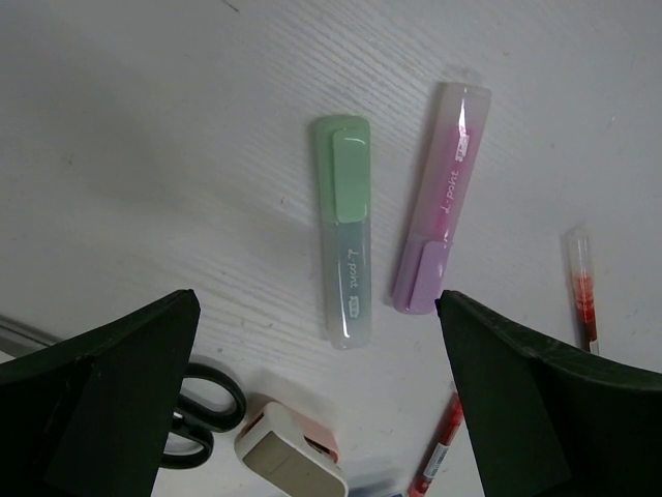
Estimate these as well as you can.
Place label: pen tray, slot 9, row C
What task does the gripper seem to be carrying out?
It seems to be reaching down to pick up a piece of stationery from the white surface.
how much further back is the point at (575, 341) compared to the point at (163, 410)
6.1 in
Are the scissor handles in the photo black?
Yes, the scissor handles are black.
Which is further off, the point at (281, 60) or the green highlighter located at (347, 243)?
the green highlighter located at (347, 243)
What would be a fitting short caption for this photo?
Gripper above scattered stationery
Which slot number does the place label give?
The label gives slot 9.
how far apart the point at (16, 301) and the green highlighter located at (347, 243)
5.9 in
